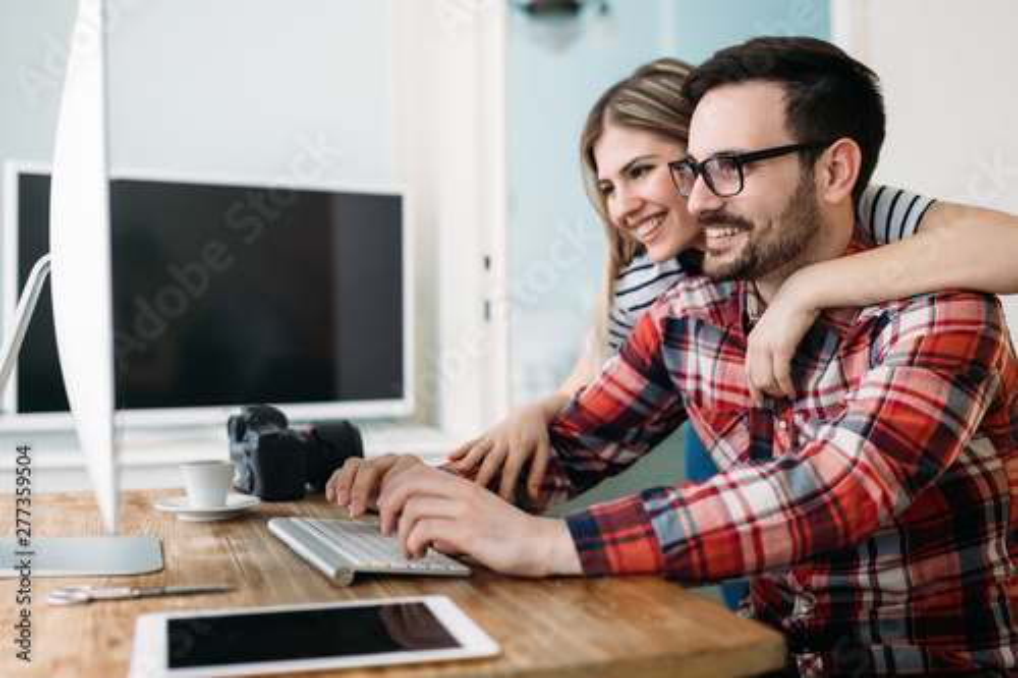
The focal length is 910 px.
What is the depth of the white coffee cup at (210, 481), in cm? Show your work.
Edge pixels: (180, 469), (234, 469)
Real span across the view ~ 6.9 cm
Apparent span = 234 - 180 = 54 px
Depth = focal length * real span / apparent span = 910 * 6.9 / 54 = 116.3 cm
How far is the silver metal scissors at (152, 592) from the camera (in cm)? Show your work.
Edge pixels: (47, 601), (232, 585)
Real span across the view ~ 15.9 cm
Apparent span = sqrt((232 - 47)**2 + (601 - 585)**2) = 186 px
Depth = focal length * real span / apparent span = 910 * 15.9 / 186 = 77.8 cm
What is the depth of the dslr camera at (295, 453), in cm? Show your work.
Edge pixels: (229, 453), (364, 453)
Real span across the view ~ 20.2 cm
Apparent span = 364 - 229 = 135 px
Depth = focal length * real span / apparent span = 910 * 20.2 / 135 = 136.2 cm
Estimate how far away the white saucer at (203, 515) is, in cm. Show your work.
Edge pixels: (154, 506), (260, 501)
Real span across the view ~ 13.5 cm
Apparent span = sqrt((260 - 154)**2 + (506 - 501)**2) = 106 px
Depth = focal length * real span / apparent span = 910 * 13.5 / 106 = 115.9 cm
